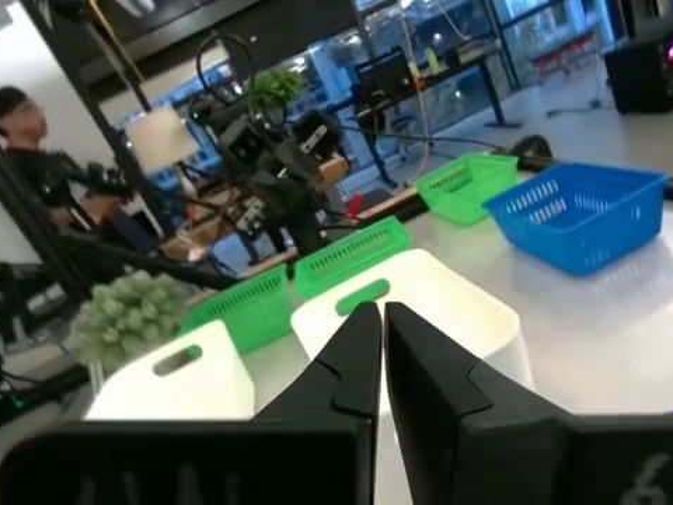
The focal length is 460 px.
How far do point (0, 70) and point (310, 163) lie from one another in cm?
271.3

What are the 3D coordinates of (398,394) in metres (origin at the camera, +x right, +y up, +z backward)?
(0.012, -0.027, -0.088)

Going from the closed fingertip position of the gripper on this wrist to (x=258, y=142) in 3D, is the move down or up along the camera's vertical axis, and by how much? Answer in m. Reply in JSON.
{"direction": "up", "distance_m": 0.157}

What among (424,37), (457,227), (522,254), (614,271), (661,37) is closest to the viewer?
(614,271)

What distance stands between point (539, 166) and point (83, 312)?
27.19 inches

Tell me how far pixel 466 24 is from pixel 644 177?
14.755 ft

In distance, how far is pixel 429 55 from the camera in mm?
4248

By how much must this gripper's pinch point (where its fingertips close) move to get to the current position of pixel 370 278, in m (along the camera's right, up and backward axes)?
(0.019, -0.006, -0.318)

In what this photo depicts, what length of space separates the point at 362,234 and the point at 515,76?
14.961 feet

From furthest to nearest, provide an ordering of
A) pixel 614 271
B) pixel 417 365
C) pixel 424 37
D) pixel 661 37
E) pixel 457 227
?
pixel 424 37 → pixel 661 37 → pixel 457 227 → pixel 614 271 → pixel 417 365

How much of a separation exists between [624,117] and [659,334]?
3.862 m

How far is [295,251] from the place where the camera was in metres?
0.788

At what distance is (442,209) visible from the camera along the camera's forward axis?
0.703m

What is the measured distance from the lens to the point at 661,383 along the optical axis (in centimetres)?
27.7

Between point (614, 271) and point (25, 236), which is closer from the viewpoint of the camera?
point (614, 271)

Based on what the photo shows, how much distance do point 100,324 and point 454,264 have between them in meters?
0.453

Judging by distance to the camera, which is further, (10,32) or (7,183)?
(10,32)

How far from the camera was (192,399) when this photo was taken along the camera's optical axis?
50.7cm

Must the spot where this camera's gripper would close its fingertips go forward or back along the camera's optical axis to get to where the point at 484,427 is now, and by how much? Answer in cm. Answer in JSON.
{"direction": "back", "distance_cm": 5.6}

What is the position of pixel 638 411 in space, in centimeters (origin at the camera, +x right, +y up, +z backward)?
(18.1, -9.5, -26.7)

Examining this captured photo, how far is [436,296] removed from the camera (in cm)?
40.9

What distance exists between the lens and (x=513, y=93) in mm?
4586

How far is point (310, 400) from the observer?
2.45 inches

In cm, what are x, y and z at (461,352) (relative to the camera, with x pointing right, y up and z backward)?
(2.1, -1.7, -7.8)

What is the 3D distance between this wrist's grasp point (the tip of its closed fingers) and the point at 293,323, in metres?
0.306

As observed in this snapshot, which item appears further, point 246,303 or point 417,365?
point 246,303

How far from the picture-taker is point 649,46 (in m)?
3.031
